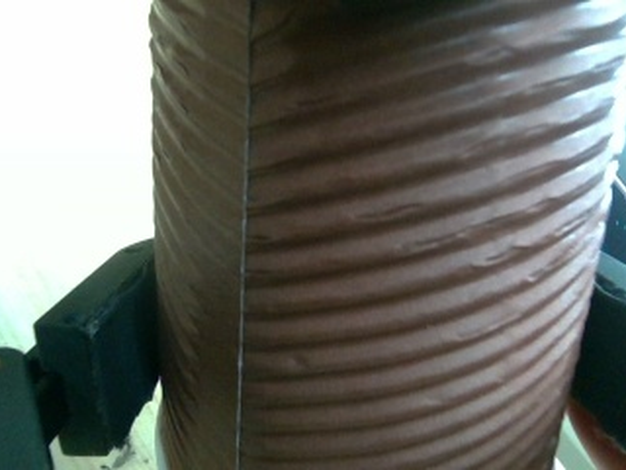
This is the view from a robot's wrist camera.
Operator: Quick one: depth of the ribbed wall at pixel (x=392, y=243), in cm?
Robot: roughly 5.1 cm
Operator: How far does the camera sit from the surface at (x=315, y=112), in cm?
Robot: roughly 4.7 cm
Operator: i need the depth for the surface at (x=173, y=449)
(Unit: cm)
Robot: roughly 7.4 cm
